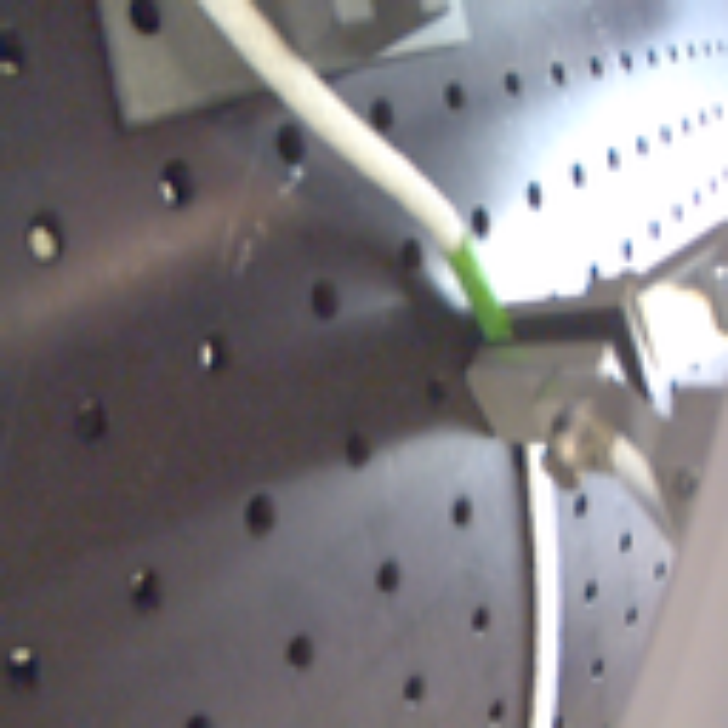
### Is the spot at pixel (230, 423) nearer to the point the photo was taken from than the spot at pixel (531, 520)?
yep

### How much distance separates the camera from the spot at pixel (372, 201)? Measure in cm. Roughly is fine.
13 cm

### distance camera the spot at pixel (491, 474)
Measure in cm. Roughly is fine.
15 cm

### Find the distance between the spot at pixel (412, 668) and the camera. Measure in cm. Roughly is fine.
14 cm

